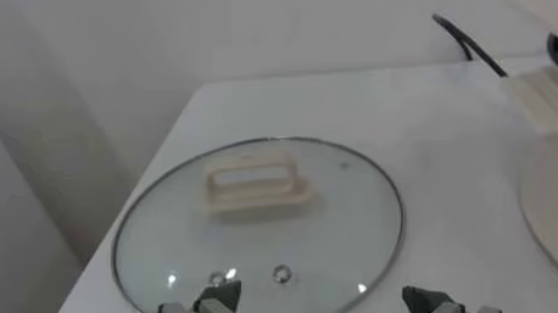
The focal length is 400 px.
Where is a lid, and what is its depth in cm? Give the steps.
Pixel: (273, 214)
Edges: (117, 232), (403, 232)
Size in the image = 403 − 117 = 286 px
Actual size ≈ 27.5 cm
Depth = focal length × actual size ÷ size in the image = 400 × 27.5 ÷ 286 = 38.5 cm
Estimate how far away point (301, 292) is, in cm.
31.7
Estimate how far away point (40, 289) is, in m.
0.655
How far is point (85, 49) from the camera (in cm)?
64.1
